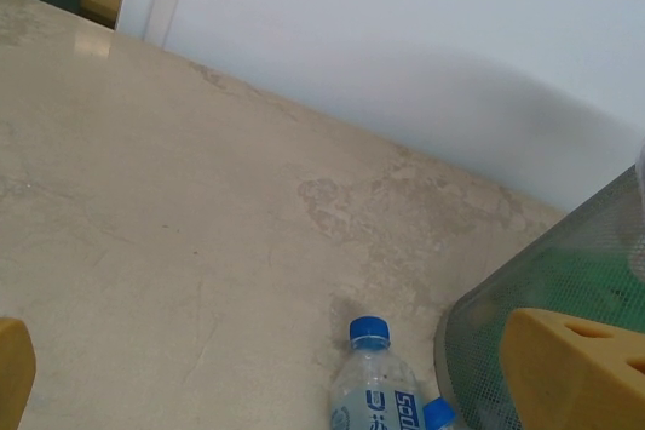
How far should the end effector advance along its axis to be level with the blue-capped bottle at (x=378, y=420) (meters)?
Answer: It's 0.139 m.
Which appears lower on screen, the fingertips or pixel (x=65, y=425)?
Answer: In the picture, pixel (x=65, y=425) appears lower than the fingertips.
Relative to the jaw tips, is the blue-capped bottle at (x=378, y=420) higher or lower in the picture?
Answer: In the picture, the blue-capped bottle at (x=378, y=420) appears lower than the jaw tips.
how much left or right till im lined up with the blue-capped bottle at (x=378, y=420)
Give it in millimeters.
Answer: From here, 79 mm to the right.
